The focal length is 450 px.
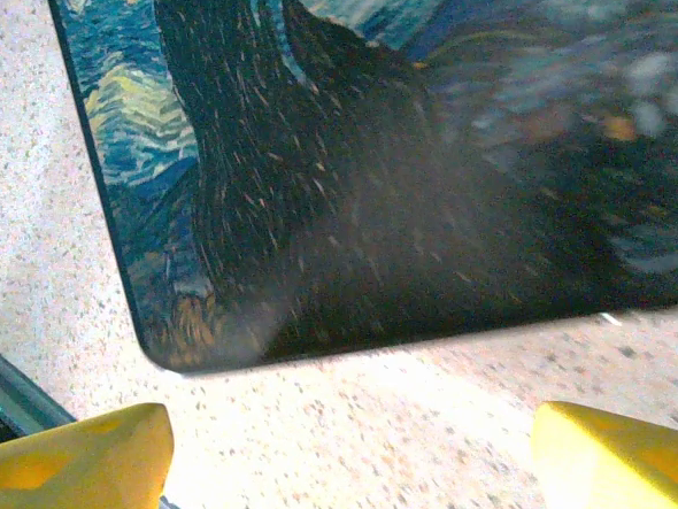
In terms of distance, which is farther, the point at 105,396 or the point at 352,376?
the point at 105,396

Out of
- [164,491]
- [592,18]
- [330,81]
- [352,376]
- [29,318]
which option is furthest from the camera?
[29,318]

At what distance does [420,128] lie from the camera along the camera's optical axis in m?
0.079

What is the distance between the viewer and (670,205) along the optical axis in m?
0.063

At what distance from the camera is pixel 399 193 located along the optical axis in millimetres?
82

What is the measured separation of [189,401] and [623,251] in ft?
0.742

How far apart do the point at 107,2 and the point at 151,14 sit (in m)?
0.016

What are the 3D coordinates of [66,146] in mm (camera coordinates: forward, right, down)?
(263, -160, -63)

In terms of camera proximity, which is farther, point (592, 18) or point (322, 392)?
point (322, 392)

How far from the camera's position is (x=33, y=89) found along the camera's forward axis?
0.272m

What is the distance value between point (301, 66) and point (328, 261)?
0.128 feet

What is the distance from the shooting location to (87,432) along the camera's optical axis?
0.077 m

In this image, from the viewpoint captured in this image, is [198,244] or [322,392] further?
[322,392]

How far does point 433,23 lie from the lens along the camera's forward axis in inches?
3.00

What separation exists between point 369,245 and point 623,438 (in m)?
0.053

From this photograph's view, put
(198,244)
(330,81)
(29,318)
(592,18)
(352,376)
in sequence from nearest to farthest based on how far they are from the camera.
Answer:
1. (592,18)
2. (330,81)
3. (198,244)
4. (352,376)
5. (29,318)

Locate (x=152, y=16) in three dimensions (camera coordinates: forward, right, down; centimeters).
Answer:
(10.6, -4.4, -5.6)

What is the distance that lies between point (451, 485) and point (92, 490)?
0.147m

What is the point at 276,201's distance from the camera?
3.74 inches

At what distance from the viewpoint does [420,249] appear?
0.268 feet

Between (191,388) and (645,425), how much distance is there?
21.3cm

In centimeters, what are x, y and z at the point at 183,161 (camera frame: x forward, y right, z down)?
(10.6, -3.7, -2.2)

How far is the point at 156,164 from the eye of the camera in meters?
0.110
